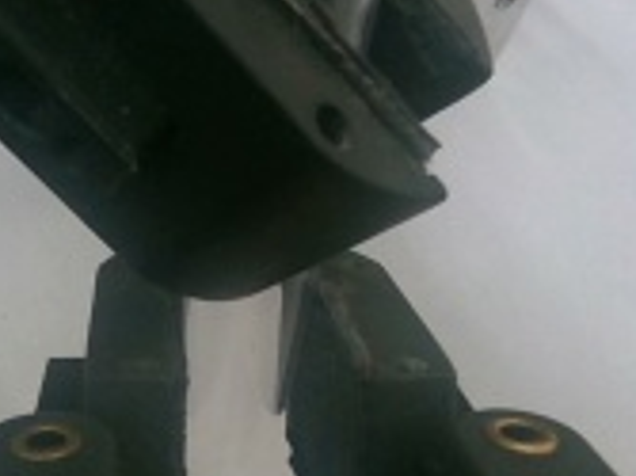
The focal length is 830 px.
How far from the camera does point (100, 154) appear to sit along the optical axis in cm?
6.4

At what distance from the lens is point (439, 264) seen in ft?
0.801

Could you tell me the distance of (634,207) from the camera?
278 millimetres

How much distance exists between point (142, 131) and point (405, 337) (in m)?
0.035

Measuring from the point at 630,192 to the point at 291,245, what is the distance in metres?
0.234

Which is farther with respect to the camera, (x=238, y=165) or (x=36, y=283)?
(x=36, y=283)

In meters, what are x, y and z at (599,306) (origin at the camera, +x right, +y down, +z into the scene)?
(0.078, 0.020, 0.250)

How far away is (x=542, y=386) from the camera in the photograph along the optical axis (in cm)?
22.8

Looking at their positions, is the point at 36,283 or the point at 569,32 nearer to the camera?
the point at 36,283

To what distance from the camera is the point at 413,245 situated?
24.6 centimetres

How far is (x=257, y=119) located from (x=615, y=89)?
27.4cm

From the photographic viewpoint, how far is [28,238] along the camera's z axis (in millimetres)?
213

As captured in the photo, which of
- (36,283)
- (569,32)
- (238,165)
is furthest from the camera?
(569,32)

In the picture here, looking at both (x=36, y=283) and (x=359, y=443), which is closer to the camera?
(x=359, y=443)

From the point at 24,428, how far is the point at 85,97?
3.1 cm

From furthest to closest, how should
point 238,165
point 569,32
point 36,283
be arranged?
point 569,32 → point 36,283 → point 238,165

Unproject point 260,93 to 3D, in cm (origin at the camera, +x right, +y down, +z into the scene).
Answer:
(-0.4, -1.0, 6.0)

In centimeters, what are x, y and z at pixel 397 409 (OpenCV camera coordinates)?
(0.7, 1.6, 7.8)

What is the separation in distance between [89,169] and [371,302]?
3.6 cm

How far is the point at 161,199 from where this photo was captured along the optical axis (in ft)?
0.217

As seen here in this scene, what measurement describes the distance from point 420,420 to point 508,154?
21.0 centimetres

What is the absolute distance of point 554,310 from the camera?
9.65 inches

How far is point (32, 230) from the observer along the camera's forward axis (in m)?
0.215
